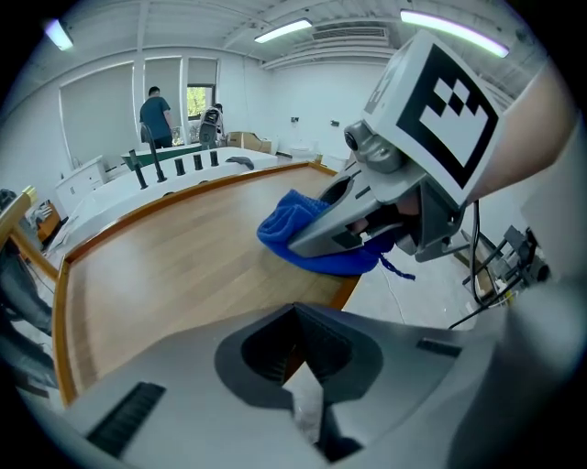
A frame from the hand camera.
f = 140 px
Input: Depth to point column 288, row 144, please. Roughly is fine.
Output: 334 cm
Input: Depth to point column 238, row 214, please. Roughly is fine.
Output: 21 cm
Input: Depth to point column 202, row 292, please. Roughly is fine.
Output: 12 cm
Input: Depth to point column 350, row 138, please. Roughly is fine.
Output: 9 cm
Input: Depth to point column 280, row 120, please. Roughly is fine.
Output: 309 cm
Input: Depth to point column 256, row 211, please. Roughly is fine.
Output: 22 cm
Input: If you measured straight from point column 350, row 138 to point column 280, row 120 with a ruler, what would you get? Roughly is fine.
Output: 426 cm
